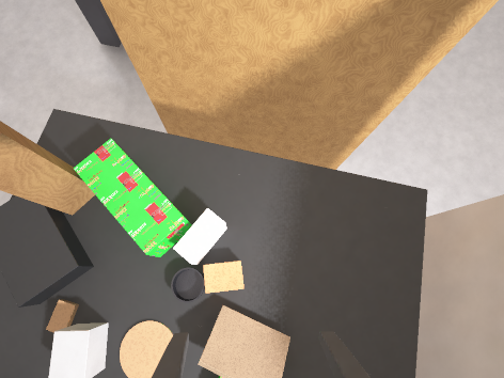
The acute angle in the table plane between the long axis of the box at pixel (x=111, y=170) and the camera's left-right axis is 45 degrees.
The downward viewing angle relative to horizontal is 72 degrees.
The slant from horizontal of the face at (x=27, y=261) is 0 degrees.
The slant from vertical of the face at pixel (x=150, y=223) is 90 degrees.
